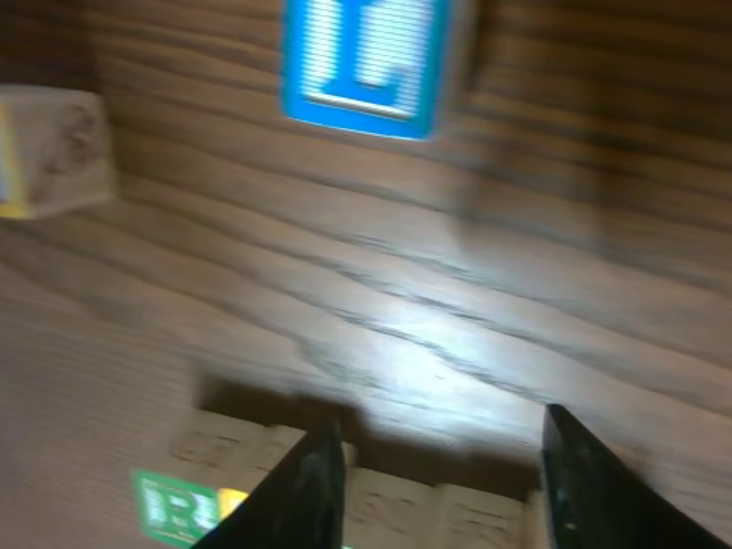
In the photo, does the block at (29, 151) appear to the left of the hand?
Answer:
yes
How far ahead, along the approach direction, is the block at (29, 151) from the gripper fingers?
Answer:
5.1 cm along the approach axis.
